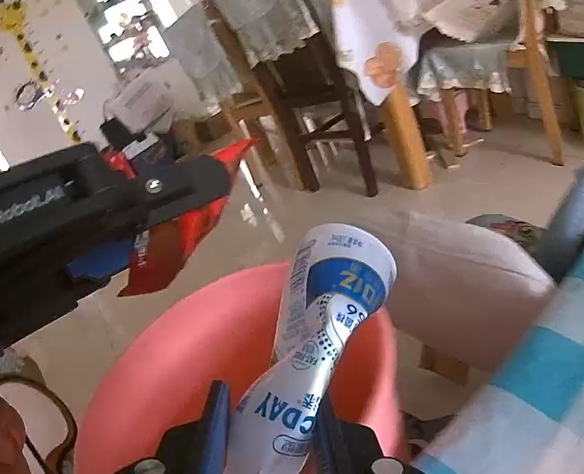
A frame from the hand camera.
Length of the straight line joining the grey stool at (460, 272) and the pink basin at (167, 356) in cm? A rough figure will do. 25
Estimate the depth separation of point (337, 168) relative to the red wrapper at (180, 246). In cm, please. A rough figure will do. 163
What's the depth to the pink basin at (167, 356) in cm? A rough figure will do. 30
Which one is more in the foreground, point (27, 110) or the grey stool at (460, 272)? grey stool at (460, 272)
